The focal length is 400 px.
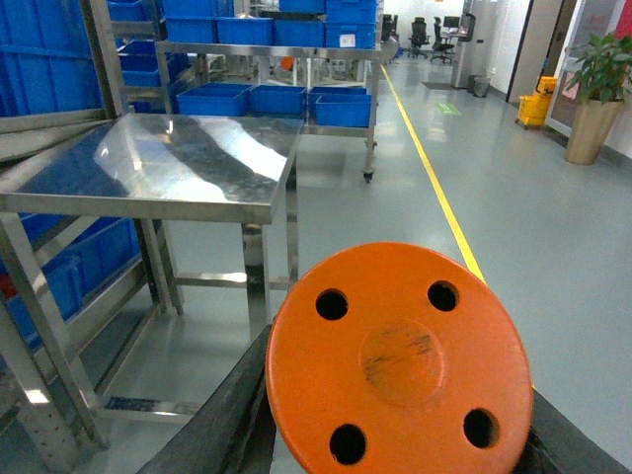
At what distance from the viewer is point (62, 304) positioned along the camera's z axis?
43.03 inches

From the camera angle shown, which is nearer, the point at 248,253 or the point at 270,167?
the point at 248,253

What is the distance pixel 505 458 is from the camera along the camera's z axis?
0.064 metres

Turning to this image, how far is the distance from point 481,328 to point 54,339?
104.9 cm

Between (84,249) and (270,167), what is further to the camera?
(84,249)

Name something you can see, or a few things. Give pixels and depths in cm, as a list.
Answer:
- round orange cap (400,360): 6.7 cm

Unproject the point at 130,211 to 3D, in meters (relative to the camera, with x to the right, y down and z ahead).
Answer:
(-0.338, -0.060, 0.696)

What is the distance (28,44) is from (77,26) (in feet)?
0.603

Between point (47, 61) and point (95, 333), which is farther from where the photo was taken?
point (95, 333)

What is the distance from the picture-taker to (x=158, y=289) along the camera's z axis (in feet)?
4.953

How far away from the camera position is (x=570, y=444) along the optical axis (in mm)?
67

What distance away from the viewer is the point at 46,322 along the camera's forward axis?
0.857 meters

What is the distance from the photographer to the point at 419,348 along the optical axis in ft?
0.220

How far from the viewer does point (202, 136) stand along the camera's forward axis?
1.036m

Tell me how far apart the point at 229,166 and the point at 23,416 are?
73.8cm

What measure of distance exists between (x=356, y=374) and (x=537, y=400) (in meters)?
0.035

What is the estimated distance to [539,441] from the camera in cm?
7.1

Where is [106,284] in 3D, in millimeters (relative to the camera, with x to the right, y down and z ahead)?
(-725, 130, 1322)
